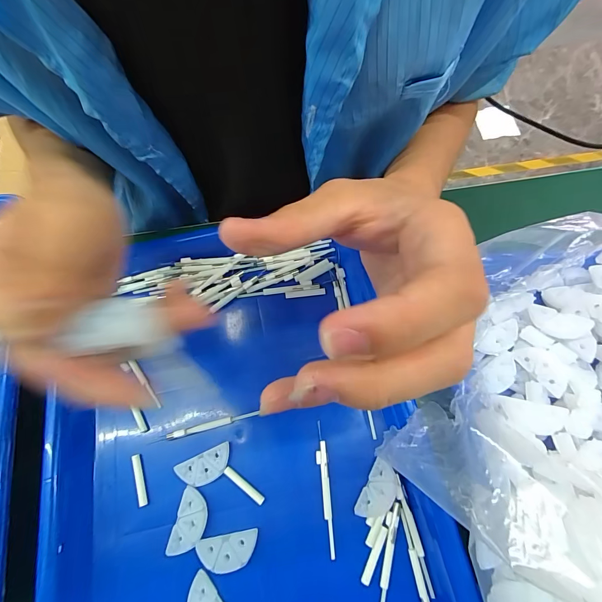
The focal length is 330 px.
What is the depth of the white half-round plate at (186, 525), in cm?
21.7
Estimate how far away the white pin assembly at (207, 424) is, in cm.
24.2
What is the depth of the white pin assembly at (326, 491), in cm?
22.6
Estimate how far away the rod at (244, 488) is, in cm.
22.6
